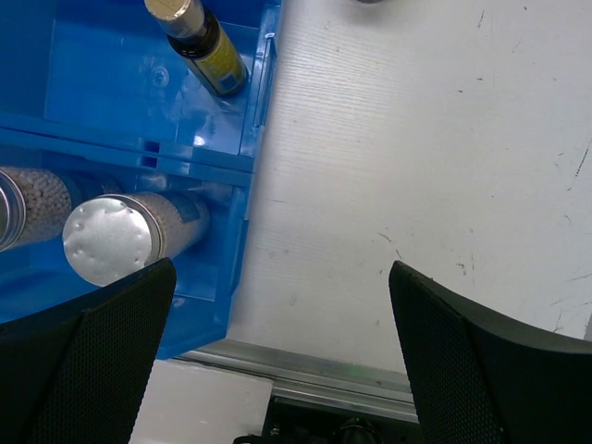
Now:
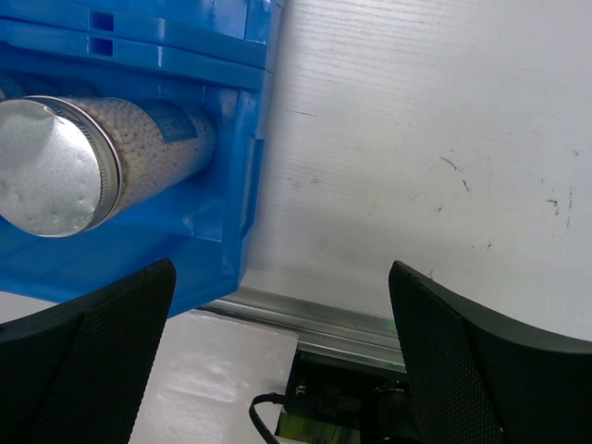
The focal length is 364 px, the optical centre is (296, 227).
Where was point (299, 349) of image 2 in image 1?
[273, 394]
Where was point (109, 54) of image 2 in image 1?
[153, 166]
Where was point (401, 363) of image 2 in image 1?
[361, 404]
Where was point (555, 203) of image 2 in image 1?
[462, 266]
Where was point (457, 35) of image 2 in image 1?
[383, 151]
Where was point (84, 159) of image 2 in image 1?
[142, 234]
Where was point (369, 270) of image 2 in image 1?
[330, 322]
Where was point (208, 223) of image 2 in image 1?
[200, 285]
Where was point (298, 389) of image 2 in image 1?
[272, 432]
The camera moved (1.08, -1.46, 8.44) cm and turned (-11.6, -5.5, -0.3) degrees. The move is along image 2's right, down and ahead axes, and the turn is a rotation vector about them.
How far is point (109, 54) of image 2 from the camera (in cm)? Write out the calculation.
In image 1: (153, 166)
Lens distortion: small
Corrected for the turn = (153, 166) rotated by (11.6, 5.5, 0.3) degrees = (186, 89)
Parallax in x = 186 − 109 = 77 px
Pixels from centre = 186 − 296 = -110 px
Depth = (focal length × move right − pixels from centre × move ahead) ÷ parallax = (364 × 1.08 − (-110) × 8.44) ÷ 77 = (393.12 − (-928.4)) ÷ 77 = 1321.52 ÷ 77 = 17.2 cm
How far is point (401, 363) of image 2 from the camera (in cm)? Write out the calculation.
In image 1: (361, 404)
Lens distortion: small
Corrected for the turn = (361, 404) rotated by (11.6, 5.5, 0.3) degrees = (391, 323)
Parallax in y = 323 − 363 = -40 px
Pixels from centre = 323 − 227 = 96 px
Depth = (focal length × move down − pixels from centre × move ahead) ÷ parallax = (364 × (-1.46) − 96 × 8.44) ÷ (-40) = (-531.44 − 810.24) ÷ (-40) = -1341.68 ÷ (-40) = 33.5 cm
